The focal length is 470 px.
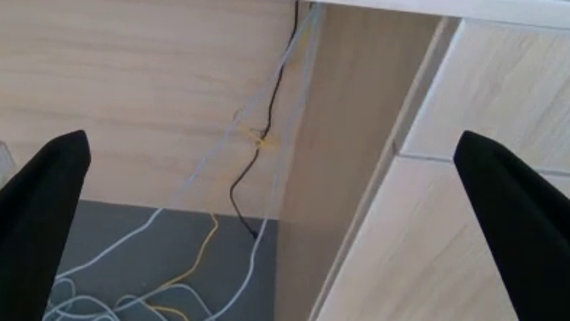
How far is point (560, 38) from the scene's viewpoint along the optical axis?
1.000 ft

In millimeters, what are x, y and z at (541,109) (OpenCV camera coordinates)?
(174, -35, 349)

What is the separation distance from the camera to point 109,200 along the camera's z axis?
1.34 metres

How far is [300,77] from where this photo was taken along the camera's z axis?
99.1cm

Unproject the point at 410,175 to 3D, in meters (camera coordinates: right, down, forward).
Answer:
(0.102, 0.013, 0.410)

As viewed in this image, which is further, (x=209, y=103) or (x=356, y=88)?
(x=209, y=103)

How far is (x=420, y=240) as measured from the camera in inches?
19.06

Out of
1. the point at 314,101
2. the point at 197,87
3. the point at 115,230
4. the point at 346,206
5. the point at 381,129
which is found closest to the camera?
the point at 381,129

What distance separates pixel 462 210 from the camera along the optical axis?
44.3 centimetres

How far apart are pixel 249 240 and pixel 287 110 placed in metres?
0.42

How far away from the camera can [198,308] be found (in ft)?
3.87

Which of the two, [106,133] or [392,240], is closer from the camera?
[392,240]

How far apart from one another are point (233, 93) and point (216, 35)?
0.475 ft

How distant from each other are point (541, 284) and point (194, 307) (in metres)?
1.17

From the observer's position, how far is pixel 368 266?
527mm

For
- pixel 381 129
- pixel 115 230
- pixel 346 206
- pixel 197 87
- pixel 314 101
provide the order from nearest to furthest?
pixel 381 129 → pixel 346 206 → pixel 314 101 → pixel 197 87 → pixel 115 230

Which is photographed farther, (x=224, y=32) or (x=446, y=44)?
(x=224, y=32)

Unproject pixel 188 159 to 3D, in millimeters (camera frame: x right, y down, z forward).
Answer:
(-242, 0, 1201)

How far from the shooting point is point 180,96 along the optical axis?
1053mm

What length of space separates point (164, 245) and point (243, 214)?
0.23 m

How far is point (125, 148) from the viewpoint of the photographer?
3.870ft

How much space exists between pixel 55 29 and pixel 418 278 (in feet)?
2.69

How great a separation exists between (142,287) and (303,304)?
1.870 feet
